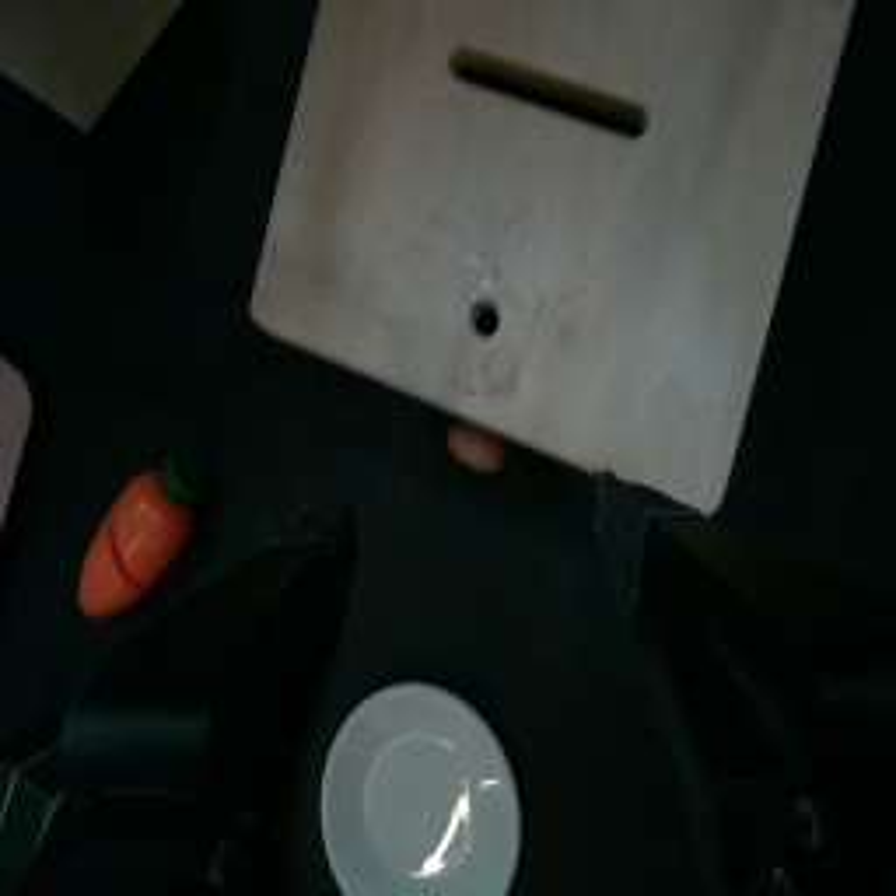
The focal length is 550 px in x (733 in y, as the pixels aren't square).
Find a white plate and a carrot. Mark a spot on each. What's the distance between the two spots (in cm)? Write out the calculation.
White plate: at (418, 789), depth ≈ 26.3 cm
Carrot: at (134, 537), depth ≈ 25.8 cm
Difference in the image plane ≈ 16.2 cm
Depth difference = 26.3 − 25.8 = 0.5 cm
Total distance = √(difference in the image plane² + depth difference²) = √(16.2² + 0.5²) = 16.2 cm
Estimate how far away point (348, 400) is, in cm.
27.1
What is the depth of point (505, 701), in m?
0.256
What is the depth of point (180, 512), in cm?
26.6
